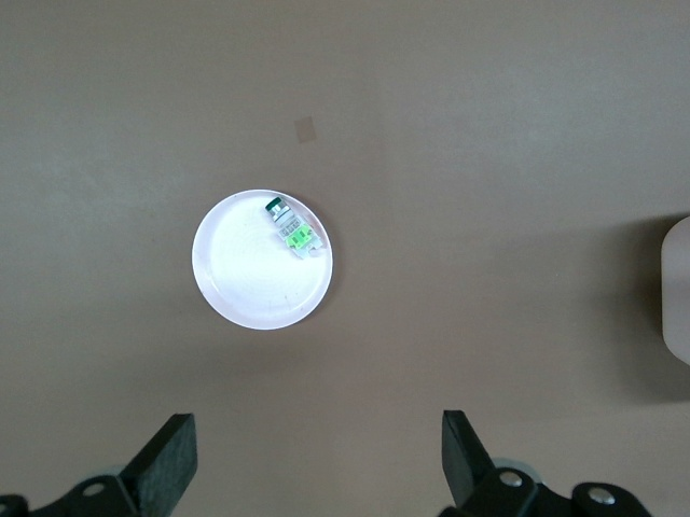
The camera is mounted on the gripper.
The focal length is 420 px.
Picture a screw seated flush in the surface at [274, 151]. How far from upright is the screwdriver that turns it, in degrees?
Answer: 0°.
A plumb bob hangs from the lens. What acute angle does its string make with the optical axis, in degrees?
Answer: 8°.
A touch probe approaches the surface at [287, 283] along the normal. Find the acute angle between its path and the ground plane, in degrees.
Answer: 89°.
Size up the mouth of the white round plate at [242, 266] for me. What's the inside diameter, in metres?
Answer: 0.175 metres.
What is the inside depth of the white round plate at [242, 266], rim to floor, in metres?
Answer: 0.014 metres.
